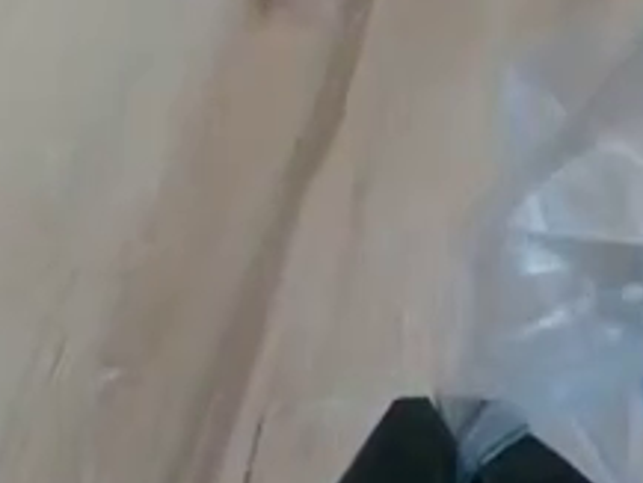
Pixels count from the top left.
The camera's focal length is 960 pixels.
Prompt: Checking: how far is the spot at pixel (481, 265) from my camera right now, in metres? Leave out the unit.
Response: 0.278

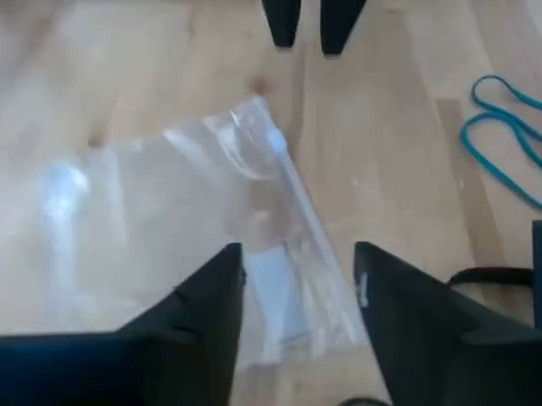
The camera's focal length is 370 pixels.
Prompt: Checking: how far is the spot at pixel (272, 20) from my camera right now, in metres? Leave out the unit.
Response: 0.166

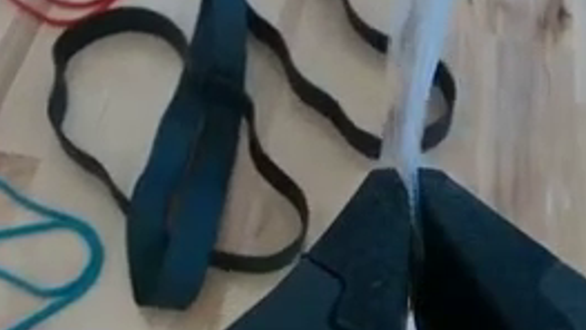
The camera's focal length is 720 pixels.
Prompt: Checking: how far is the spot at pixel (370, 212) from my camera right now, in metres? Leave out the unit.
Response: 0.088

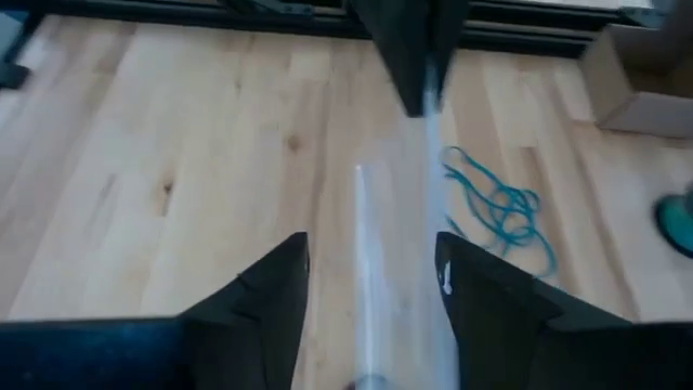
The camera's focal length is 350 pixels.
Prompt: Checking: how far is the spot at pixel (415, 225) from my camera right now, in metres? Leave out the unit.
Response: 0.308

